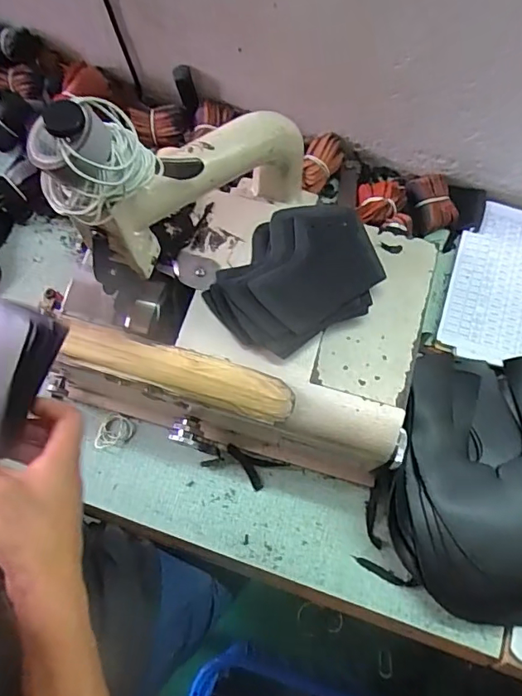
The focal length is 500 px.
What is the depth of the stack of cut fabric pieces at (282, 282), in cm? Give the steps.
Opposite edges: (213, 314), (366, 229)
Real span: about 16.7 cm
Span in the image = sqrt((366 - 213)^2 + (314 - 229)^2) = 175 px
Depth = focal length * real span / span in the image = 500 * 16.7 / 175 = 47.7 cm
